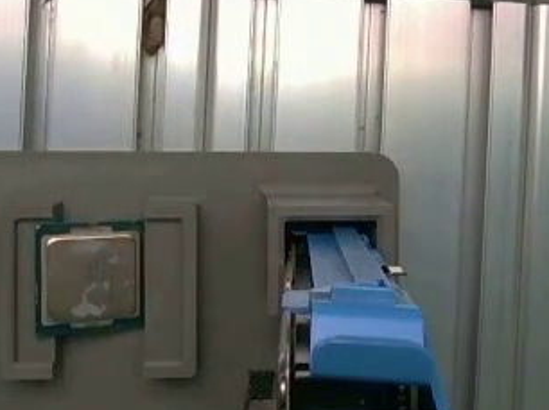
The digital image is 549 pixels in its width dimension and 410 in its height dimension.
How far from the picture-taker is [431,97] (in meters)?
0.259

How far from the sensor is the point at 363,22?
10.12 inches

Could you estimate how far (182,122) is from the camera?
0.257 m

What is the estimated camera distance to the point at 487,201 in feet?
0.861

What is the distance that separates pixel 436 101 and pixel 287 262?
84 mm

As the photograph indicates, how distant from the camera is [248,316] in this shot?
0.832 feet

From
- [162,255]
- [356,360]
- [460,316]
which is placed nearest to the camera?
[356,360]

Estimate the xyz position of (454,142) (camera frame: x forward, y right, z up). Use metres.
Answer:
(0.261, 0.067, 0.023)

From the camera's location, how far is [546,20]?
0.841ft

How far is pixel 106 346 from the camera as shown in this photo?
0.255 metres

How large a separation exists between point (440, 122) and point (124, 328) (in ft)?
0.442

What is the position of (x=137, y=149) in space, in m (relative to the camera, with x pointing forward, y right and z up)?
(0.259, -0.049, 0.020)

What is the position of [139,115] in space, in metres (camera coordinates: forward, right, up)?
(0.258, -0.049, 0.033)

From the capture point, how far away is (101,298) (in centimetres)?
24.6

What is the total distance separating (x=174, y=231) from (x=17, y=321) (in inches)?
2.36

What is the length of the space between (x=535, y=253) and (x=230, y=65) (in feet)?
0.439

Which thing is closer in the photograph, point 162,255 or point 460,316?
point 162,255

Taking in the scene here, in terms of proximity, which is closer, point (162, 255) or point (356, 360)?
point (356, 360)

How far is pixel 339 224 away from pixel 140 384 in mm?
91

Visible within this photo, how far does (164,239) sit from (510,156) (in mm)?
130

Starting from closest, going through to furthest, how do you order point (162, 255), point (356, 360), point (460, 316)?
point (356, 360), point (162, 255), point (460, 316)

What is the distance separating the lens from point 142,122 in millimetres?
258
